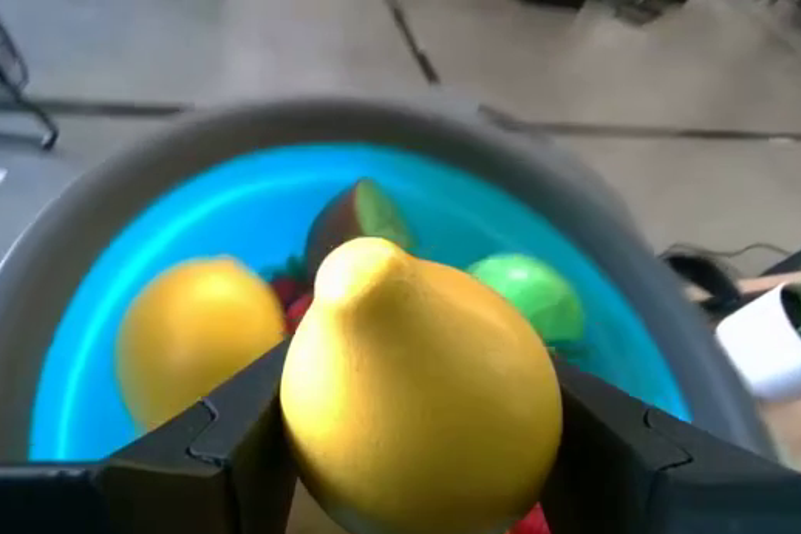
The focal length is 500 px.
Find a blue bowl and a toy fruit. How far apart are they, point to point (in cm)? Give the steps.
Blue bowl: at (221, 191), depth: about 14.9 cm
Toy fruit: at (421, 389), depth: about 6.7 cm
Gap across the image: about 6.4 cm
Depth gap = 14.9 - 6.7 = 8.2 cm
Straight-line distance = sqrt(gap across the image^2 + depth gap^2) = sqrt(6.4^2 + 8.2^2) = 10.4 cm
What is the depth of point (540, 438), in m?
0.071
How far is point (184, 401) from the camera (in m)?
0.112
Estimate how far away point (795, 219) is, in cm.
252.8
